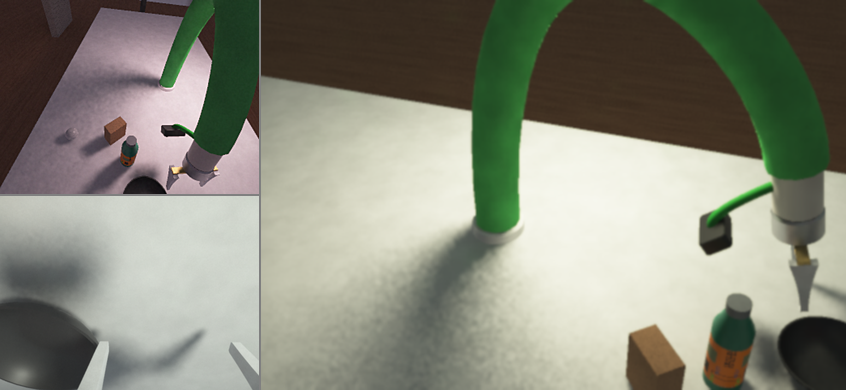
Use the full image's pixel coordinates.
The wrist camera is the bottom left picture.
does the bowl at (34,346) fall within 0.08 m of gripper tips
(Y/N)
N.
